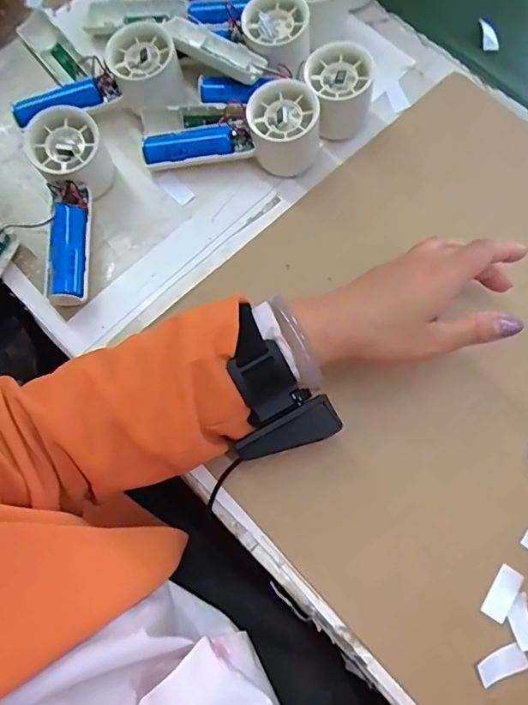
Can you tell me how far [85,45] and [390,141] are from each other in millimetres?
314

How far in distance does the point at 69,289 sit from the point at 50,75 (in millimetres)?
239

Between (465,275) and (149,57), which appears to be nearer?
(465,275)

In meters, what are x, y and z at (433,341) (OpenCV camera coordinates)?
(0.107, -0.007, 0.321)

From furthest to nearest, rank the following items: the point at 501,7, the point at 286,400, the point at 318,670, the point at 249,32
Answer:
the point at 501,7 > the point at 249,32 > the point at 318,670 > the point at 286,400

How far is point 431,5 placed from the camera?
507mm

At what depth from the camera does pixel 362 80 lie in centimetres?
42.0

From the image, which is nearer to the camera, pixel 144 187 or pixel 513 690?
pixel 513 690

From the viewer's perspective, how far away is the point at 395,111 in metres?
0.473

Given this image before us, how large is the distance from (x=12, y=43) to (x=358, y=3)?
0.323 metres

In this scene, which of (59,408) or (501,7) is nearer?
(59,408)

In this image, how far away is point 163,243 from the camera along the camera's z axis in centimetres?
42.7

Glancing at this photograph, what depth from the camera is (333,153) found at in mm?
453

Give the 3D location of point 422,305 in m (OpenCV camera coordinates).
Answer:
(0.099, -0.029, 0.317)

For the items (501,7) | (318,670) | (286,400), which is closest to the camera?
(286,400)

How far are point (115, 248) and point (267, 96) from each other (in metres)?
0.175

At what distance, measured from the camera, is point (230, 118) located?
42.8cm

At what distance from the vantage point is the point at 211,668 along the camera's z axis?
0.271 m

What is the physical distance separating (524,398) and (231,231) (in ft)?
0.872

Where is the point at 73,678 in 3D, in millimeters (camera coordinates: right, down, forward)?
(-81, 139, 216)

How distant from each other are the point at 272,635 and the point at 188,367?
0.242m

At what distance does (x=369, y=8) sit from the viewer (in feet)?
1.613

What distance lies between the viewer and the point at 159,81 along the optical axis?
16.63 inches
